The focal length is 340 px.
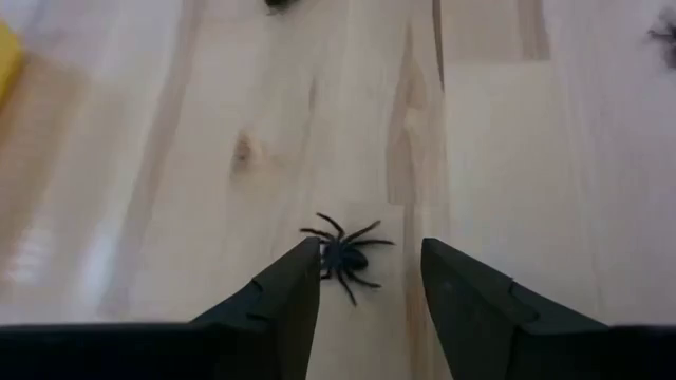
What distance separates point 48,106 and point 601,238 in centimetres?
25.0

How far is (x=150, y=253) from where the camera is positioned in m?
0.135

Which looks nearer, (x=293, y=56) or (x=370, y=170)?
(x=370, y=170)

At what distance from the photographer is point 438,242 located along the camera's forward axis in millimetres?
102

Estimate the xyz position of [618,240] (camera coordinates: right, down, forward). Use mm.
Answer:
(92, 16, 112)

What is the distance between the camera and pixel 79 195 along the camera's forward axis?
15.0 cm

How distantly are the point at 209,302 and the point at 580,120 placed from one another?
15.4cm

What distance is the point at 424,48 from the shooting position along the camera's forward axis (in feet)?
0.491

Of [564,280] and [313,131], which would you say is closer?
[564,280]

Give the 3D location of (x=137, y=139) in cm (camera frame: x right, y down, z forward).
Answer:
(-9.3, -2.4, 15.6)

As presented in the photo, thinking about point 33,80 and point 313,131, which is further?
point 33,80

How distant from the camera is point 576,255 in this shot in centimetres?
11.2

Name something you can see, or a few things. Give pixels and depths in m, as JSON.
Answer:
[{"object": "black spider", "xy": [343, 253], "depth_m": 0.122}]

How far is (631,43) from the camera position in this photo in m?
0.136

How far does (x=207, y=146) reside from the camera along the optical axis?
0.488ft

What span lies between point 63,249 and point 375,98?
0.145 metres

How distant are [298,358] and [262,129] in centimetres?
10.0

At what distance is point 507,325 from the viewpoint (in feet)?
0.199
